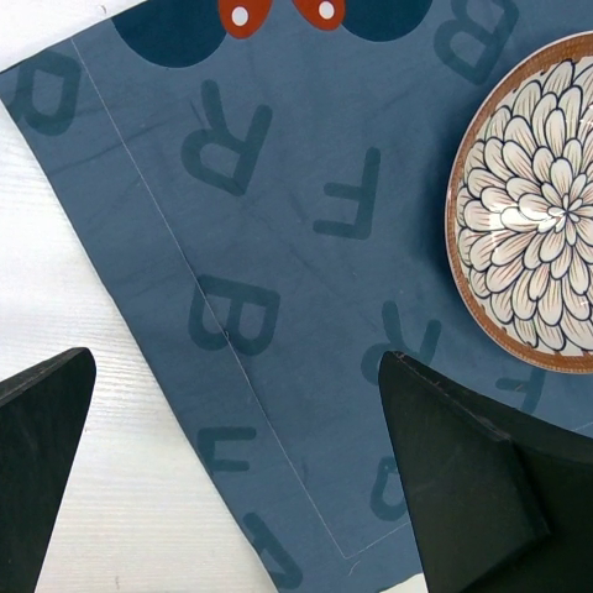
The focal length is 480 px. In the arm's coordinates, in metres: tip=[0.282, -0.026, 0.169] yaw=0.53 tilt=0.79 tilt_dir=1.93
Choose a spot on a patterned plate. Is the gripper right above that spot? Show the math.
Patterned plate: pixel (551, 197)
Where the gripper would land: (204, 306)
Gap right in the image ≈ 0.225 m
Gap up in the image ≈ 0.071 m
Image right, in the arm's axes = (cos(yaw), sin(yaw)) = (cos(0.53), sin(0.53)) = (0.863, 0.506)
Image up, in the arm's axes = (-sin(yaw), cos(yaw)) = (-0.506, 0.863)
Move = gap right × image right + gap up × image up = 0.225 × (0.863, 0.506) + 0.071 × (-0.506, 0.863) = (0.158, 0.175) m
New position = tip + move = (0.282, -0.026) + (0.158, 0.175) = (0.440, 0.149) m
Length of the move = √(0.158² + 0.175²) = 0.236 m
Lined up (within 0.02 m)? 0.236 ≥ 0.02, so no
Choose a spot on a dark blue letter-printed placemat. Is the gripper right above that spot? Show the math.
Dark blue letter-printed placemat: pixel (250, 185)
Where the gripper would land: (204, 306)
Gap right in the image ≈ 0.028 m
Gap up in the image ≈ 0.073 m
Image right, in the arm's axes = (cos(yaw), sin(yaw)) = (cos(0.53), sin(0.53)) = (0.863, 0.506)
Image up, in the arm's axes = (-sin(yaw), cos(yaw)) = (-0.506, 0.863)
Move = gap right × image right + gap up × image up = 0.028 × (0.863, 0.506) + 0.073 × (-0.506, 0.863) = (-0.013, 0.077) m
New position = tip + move = (0.282, -0.026) + (-0.013, 0.077) = (0.269, 0.051) m
Length of the move = √((-0.013)² + 0.077²) = 0.078 m
Lined up (within 0.02 m)? 0.078 ≥ 0.02, so no
